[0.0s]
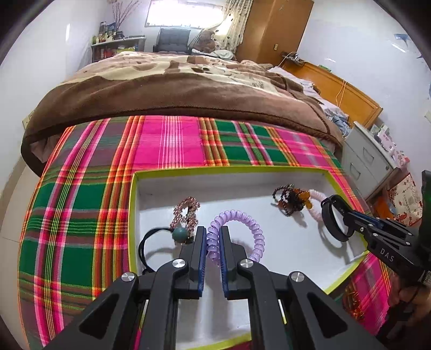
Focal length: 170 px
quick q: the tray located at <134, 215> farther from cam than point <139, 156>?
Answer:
no
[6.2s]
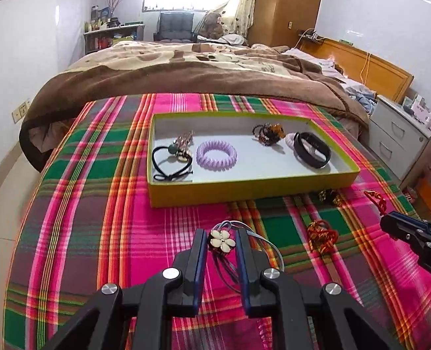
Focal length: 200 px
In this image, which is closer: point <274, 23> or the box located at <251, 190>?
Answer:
the box located at <251, 190>
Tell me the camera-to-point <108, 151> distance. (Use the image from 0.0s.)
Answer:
roughly 0.191 metres
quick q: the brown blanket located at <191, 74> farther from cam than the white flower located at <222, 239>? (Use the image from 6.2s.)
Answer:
yes
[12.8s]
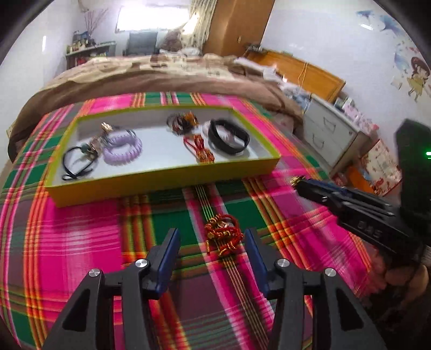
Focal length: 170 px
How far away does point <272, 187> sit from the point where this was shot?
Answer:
roughly 0.212 metres
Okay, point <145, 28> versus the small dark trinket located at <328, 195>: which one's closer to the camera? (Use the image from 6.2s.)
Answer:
the small dark trinket located at <328, 195>
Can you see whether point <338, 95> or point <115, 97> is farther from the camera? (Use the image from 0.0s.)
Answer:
point <338, 95>
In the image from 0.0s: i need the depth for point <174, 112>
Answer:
roughly 0.503 metres
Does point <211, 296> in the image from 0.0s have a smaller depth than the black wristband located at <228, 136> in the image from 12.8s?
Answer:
yes
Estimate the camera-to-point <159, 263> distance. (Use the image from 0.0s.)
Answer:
roughly 0.124 metres
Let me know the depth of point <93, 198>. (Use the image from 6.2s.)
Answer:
roughly 0.193 metres
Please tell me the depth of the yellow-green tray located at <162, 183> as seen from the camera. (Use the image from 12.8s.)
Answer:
roughly 0.157 metres
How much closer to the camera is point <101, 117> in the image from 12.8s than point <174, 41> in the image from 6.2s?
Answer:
1.767 metres
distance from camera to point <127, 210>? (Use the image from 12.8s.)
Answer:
roughly 0.143 metres
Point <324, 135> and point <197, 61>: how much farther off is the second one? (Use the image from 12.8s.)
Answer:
roughly 0.235 metres
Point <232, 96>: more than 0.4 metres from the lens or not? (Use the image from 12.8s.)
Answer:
yes
